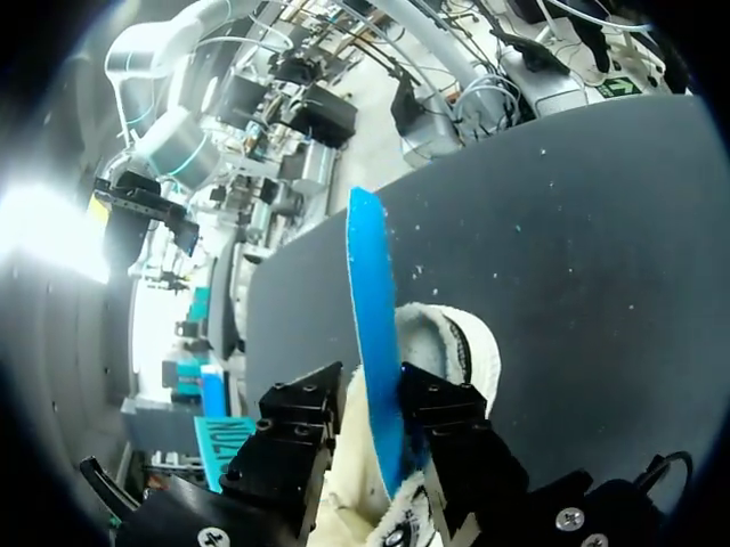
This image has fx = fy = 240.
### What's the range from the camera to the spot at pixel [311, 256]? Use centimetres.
34.8 cm or so.

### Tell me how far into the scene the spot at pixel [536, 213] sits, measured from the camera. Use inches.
Close to 5.0 in.

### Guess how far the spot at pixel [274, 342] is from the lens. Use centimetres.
I'd estimate 41.1 cm.

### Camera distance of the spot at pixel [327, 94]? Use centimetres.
The camera is 164.9 cm from the spot at pixel [327, 94].

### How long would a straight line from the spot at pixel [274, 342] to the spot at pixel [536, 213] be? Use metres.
Just about 0.434 m.

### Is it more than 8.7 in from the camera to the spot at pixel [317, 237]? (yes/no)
yes

